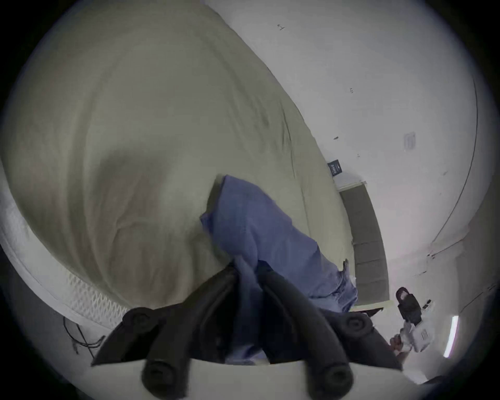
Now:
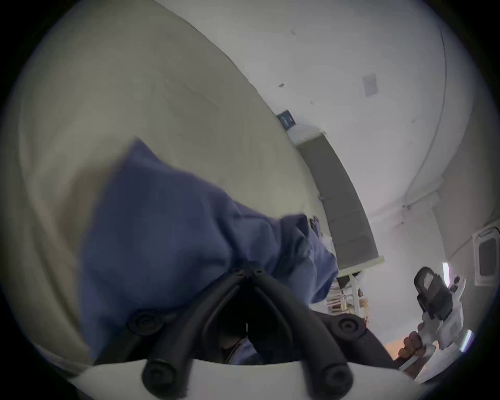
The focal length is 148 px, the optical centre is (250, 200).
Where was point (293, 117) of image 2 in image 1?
[340, 165]
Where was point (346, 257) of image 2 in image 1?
[363, 296]
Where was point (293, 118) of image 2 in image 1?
[341, 166]
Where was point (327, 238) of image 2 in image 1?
[353, 277]
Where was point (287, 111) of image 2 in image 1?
[336, 160]
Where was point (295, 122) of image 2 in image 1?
[342, 170]
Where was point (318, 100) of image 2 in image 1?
[364, 153]
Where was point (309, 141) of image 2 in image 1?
[351, 188]
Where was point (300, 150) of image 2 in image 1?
[342, 195]
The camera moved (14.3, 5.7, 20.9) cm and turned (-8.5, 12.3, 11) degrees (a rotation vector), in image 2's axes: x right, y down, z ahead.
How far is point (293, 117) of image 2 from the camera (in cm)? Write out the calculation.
Match in image 1: (340, 165)
Lens distortion: too large to triangulate
Depth by eye ≈ 111.5 cm
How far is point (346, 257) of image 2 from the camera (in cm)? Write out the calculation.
Match in image 1: (363, 296)
Lens distortion: too large to triangulate
Depth by eye ≈ 72.9 cm
